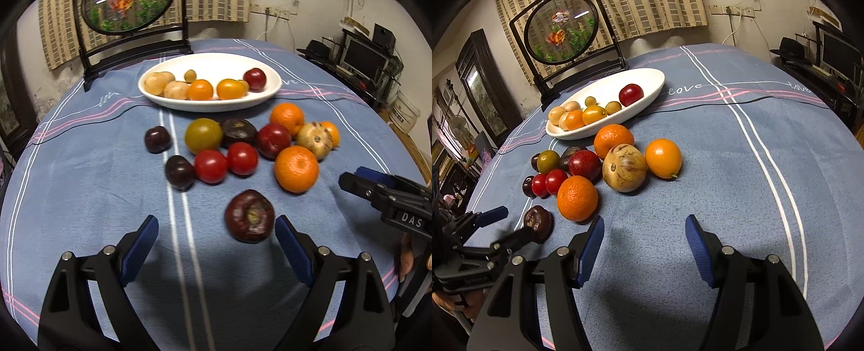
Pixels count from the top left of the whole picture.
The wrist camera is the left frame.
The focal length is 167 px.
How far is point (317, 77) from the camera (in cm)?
33.9
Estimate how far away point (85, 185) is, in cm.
15.2
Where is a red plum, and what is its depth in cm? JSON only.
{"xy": [254, 78], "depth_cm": 23.6}
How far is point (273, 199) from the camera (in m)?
0.15
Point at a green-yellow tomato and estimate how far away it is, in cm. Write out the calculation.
Position in the image: (203, 135)
Edges: (183, 140), (222, 130)
Span in pixels = √((222 - 183)² + (140 - 130)²) = 40 px
Physical span ≈ 3.9 cm
Distance from the camera = focal length × physical span / span in pixels = 167 × 3.9 / 40 = 16.3 cm
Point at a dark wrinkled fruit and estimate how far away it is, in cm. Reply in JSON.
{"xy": [249, 215], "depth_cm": 12.0}
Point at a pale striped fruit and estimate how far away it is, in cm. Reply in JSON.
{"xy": [315, 140], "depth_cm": 16.1}
